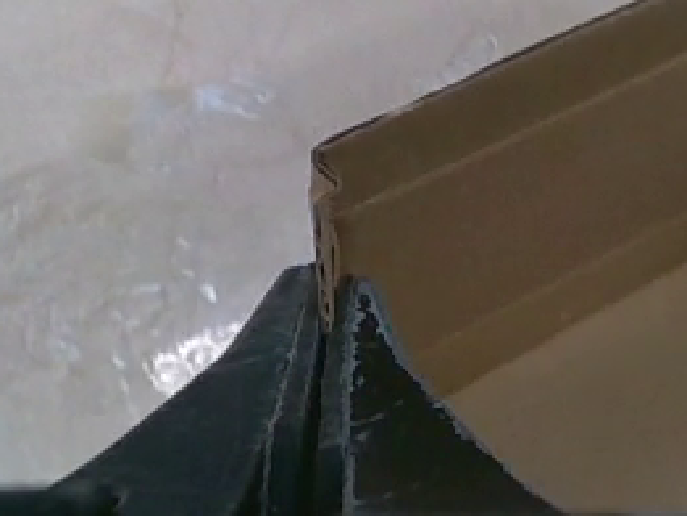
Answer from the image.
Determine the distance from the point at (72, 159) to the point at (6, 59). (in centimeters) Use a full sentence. The Euclidean distance from the point at (72, 159) to the point at (6, 59) measures 3.6 cm.
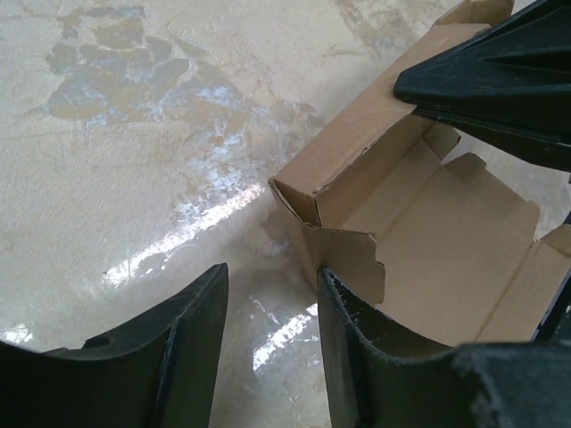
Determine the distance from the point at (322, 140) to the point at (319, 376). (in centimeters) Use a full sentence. The Euclidean distance from the point at (322, 140) to the point at (319, 376) measures 12.7 cm.
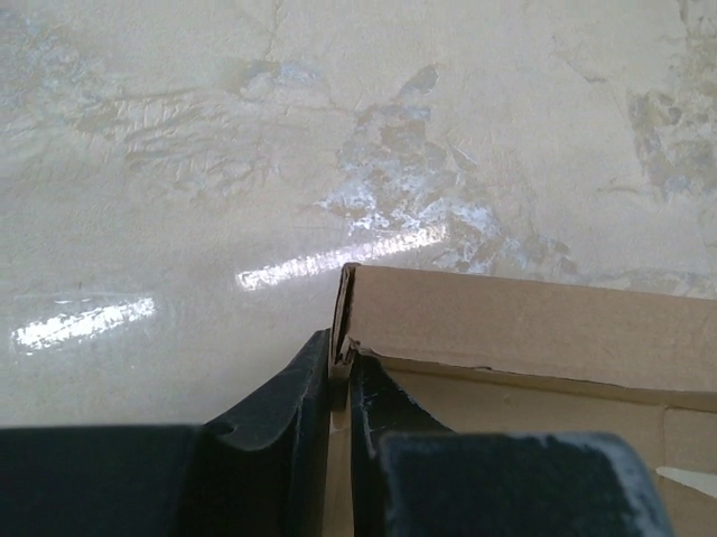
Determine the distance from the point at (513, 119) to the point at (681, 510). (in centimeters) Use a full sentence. The Euclidean distance from the point at (513, 119) to the point at (681, 510) measures 22.2 cm.
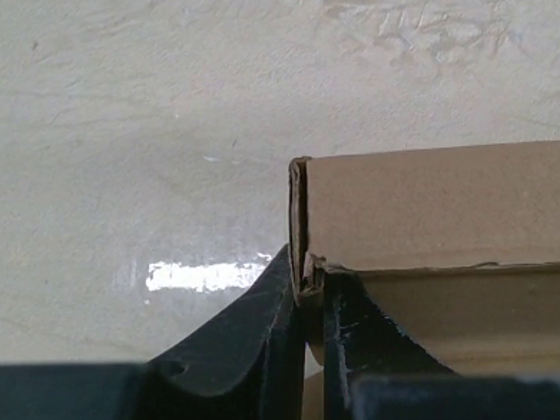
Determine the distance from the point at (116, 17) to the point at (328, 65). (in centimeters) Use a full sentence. The Euclidean distance from the point at (116, 17) to the point at (328, 65) measures 8.8 cm.
